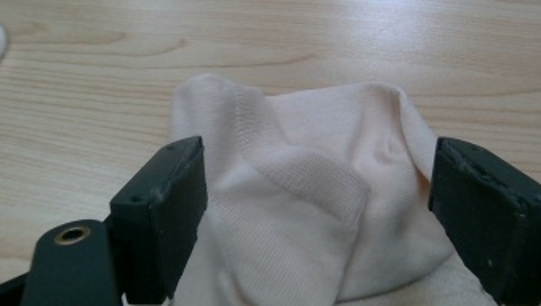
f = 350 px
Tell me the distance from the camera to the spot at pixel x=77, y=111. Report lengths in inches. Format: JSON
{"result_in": 6.2}
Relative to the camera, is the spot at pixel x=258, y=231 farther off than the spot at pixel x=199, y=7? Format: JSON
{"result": false}
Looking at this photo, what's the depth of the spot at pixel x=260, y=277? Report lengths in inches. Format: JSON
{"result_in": 4.0}
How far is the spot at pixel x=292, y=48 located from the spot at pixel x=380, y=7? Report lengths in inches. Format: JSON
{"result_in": 2.0}
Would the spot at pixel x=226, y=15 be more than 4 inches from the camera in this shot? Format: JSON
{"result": true}
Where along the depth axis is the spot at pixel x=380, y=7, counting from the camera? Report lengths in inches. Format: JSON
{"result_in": 6.7}
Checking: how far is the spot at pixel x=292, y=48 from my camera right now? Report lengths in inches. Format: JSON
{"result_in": 6.4}
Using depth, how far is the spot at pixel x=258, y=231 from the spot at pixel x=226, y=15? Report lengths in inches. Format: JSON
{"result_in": 4.8}
